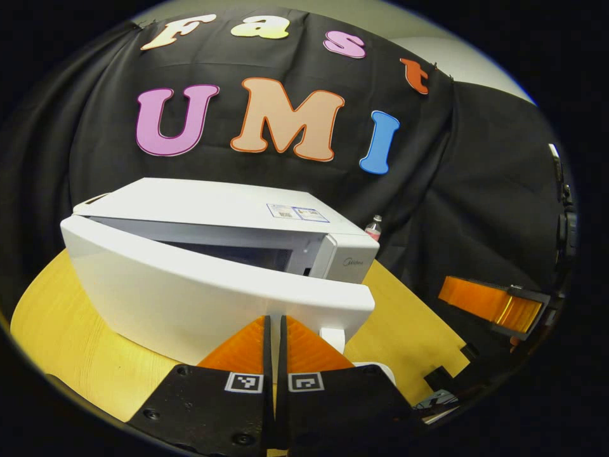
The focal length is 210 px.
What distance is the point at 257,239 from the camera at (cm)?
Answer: approx. 22.5 cm
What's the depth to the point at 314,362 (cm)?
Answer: approx. 8.3 cm
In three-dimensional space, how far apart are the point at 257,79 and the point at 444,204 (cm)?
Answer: approx. 91.5 cm
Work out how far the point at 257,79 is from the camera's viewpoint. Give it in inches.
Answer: approx. 18.3 in
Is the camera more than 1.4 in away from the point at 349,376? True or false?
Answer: true
